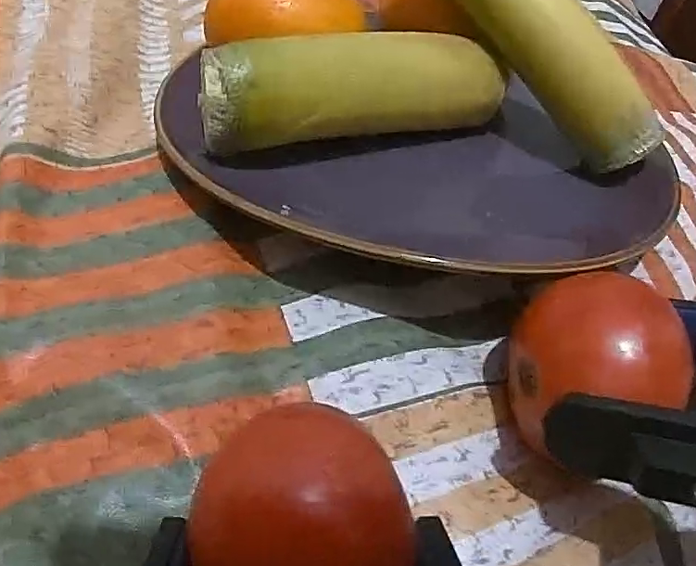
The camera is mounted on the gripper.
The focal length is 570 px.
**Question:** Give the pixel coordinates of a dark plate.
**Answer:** (452, 212)

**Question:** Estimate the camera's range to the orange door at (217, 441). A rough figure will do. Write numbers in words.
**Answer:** not in this picture

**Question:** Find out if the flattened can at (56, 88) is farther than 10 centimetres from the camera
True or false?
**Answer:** not in the image

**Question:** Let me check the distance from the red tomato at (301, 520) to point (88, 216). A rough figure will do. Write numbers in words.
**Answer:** twelve centimetres

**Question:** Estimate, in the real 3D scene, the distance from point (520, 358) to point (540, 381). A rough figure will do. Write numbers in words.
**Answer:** one centimetre

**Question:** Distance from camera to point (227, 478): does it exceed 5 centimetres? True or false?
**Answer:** true

